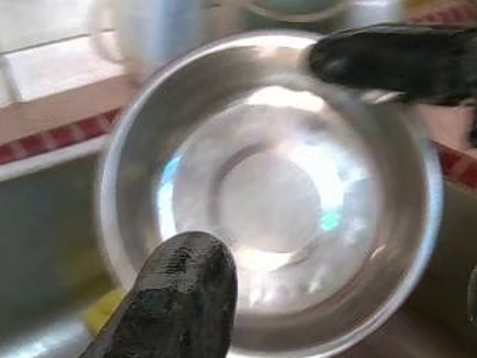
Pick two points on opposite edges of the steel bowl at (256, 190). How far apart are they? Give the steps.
Physical size ≈ 14.1 cm
Edge pixels: (138, 96), (399, 304)
Apparent size = sqrt((399 - 138)^2 + (304 - 96)^2) = 334 px
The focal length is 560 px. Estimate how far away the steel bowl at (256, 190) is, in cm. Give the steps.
Depth = focal length * physical size / apparent size = 560 * 14.1 / 334 = 23.6 cm
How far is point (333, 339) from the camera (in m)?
0.219
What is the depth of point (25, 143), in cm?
36.9
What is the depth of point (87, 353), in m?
0.069
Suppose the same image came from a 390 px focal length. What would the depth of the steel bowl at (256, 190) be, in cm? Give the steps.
Depth = focal length * physical size / apparent size = 390 * 14.1 / 334 = 16.5 cm
